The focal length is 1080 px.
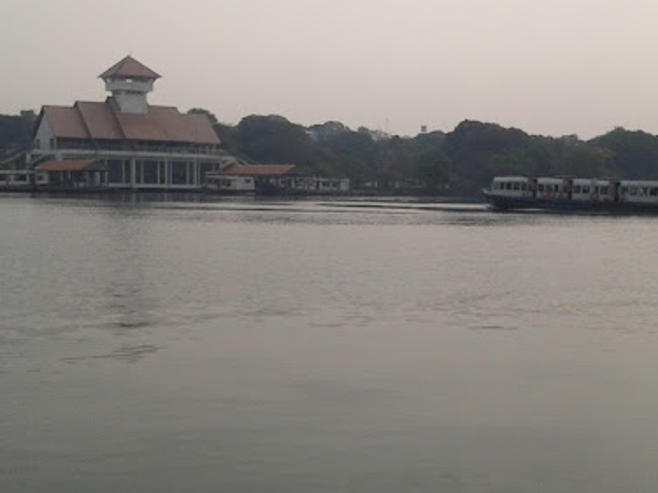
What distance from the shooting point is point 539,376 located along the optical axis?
33.9ft

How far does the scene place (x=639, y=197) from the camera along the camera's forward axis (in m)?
57.8

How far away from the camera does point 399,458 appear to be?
717cm

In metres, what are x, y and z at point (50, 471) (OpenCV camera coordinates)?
(-1.73, 1.39, 6.74)

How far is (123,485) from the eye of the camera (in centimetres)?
648

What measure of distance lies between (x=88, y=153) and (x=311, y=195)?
16596 millimetres

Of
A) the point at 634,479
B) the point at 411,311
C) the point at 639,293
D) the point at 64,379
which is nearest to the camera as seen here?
the point at 634,479

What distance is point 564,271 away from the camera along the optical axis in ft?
73.9

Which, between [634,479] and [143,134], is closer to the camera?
[634,479]

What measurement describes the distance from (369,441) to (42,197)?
6345 centimetres

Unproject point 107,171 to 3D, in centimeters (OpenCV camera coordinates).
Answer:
(-1502, -512, 7420)

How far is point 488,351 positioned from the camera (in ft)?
38.5

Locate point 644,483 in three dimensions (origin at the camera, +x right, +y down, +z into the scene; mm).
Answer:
(1993, 1495, 6685)

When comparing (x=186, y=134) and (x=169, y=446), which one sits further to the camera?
(x=186, y=134)

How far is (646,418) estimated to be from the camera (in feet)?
28.1

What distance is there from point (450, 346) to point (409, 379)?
83.7 inches

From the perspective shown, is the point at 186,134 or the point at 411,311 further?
the point at 186,134

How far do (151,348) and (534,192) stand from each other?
4900cm

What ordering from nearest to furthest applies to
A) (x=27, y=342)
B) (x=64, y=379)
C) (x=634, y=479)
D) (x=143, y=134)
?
1. (x=634, y=479)
2. (x=64, y=379)
3. (x=27, y=342)
4. (x=143, y=134)

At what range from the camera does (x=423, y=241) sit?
3147 centimetres

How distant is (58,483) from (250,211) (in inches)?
1819

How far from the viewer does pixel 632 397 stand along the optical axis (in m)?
9.40

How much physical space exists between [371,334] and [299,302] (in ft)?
10.8
